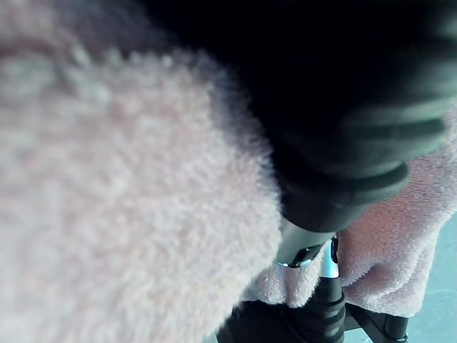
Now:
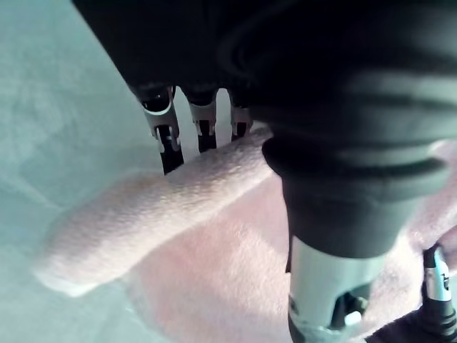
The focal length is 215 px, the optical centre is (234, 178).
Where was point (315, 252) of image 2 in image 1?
on the gripper
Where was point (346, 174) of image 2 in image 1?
on the gripper
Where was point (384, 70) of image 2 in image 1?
on the gripper
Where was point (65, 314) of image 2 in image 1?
out of view
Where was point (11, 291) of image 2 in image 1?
out of view
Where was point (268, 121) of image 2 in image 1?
on the gripper
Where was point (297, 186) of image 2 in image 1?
on the gripper
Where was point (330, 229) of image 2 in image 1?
on the gripper
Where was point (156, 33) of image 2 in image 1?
moved
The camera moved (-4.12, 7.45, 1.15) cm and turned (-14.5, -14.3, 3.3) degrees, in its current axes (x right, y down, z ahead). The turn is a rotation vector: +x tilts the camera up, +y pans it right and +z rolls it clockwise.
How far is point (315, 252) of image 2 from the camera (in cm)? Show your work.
In image 1: it moves with the camera, so can't triangulate
Estimated depth ≈ 7.3 cm
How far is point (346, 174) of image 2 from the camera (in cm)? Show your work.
In image 1: it moves with the camera, so can't triangulate
Estimated depth ≈ 5.8 cm
